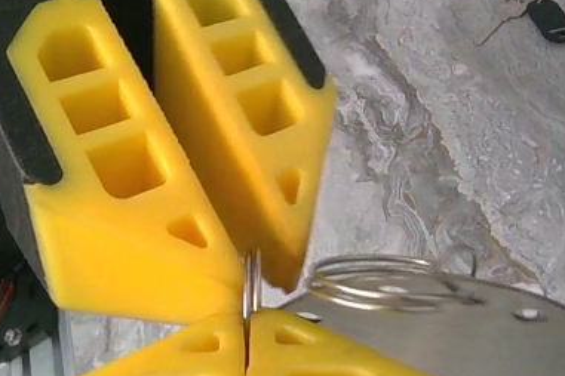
[request] How much more forward travel do the fingers need to be level with the dark key located at (544, 11), in cm?
[reply] 34.9
[request] What's the lateral misalignment of the dark key located at (544, 11) relative to the jaws, in cm? Count left as positive.
[reply] -22.6
